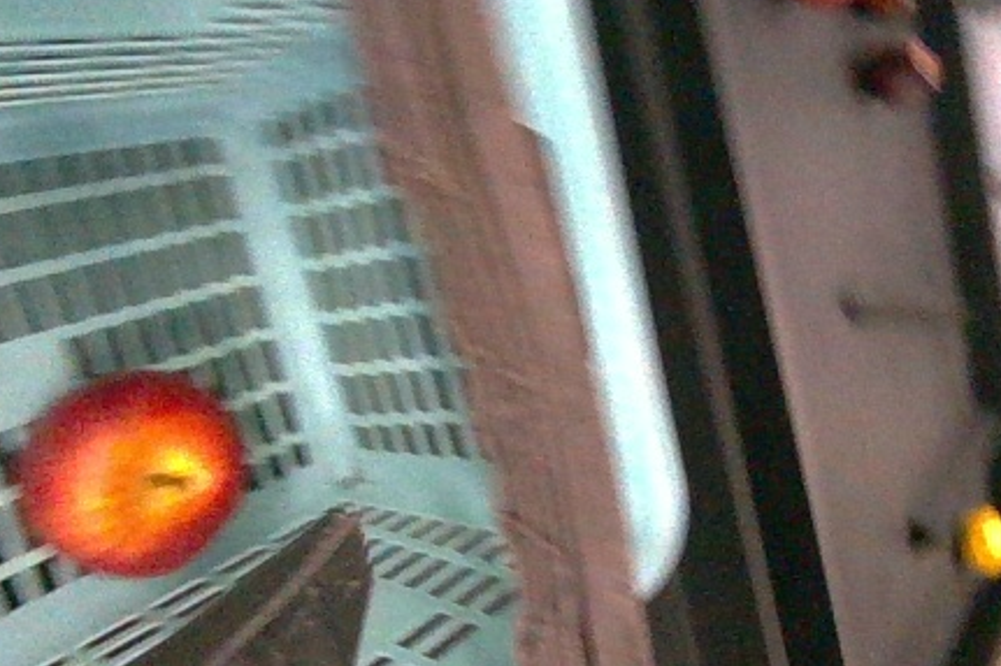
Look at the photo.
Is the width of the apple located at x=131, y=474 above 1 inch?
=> Yes.
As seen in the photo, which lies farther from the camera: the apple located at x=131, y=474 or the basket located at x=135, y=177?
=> The basket.
